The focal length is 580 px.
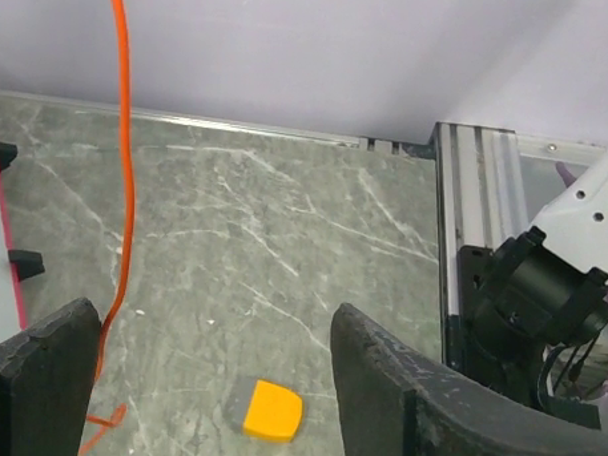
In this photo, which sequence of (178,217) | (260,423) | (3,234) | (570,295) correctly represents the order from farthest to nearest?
(178,217) → (3,234) → (260,423) → (570,295)

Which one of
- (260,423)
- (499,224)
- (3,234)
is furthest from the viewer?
(499,224)

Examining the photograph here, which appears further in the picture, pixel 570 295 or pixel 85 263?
pixel 85 263

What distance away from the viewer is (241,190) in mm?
629

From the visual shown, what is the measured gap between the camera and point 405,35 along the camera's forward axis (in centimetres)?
64.3

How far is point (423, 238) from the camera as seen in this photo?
2.022ft

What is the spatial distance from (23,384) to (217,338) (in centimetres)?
43.1

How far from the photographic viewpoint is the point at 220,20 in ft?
2.11

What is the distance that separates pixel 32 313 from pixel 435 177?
0.45 metres

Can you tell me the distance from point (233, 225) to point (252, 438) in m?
0.22

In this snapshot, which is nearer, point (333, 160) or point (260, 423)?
point (260, 423)

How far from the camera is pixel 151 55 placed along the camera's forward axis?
682 millimetres

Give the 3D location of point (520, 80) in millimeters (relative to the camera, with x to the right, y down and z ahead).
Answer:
(239, -164, 677)

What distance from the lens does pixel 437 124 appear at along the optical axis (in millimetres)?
732

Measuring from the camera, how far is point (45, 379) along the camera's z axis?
0.336 ft

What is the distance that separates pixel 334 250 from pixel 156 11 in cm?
33.5

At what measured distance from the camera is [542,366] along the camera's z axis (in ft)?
1.65

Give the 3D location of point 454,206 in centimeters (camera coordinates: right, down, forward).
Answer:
(16.1, -2.3, 64.7)

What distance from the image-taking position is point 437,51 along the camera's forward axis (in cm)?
65.6

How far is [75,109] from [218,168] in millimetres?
204

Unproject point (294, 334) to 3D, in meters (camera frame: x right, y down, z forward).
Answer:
(-0.010, 0.098, 0.527)

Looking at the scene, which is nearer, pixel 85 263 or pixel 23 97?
pixel 85 263

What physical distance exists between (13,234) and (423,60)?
0.48m
